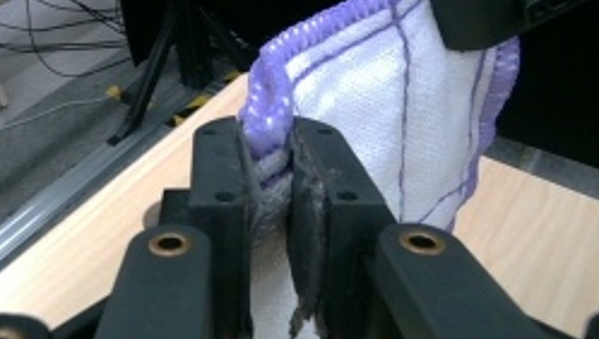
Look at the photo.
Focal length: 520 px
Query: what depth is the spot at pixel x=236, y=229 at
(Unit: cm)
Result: 7.4 cm
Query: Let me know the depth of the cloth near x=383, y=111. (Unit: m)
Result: 0.128 m
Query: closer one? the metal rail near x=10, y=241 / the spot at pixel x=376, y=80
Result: The spot at pixel x=376, y=80
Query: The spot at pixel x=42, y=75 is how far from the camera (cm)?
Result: 169.7 cm
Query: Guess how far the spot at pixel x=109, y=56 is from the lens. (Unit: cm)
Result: 178.5 cm
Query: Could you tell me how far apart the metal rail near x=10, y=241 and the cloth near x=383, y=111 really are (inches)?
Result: 51.6 in
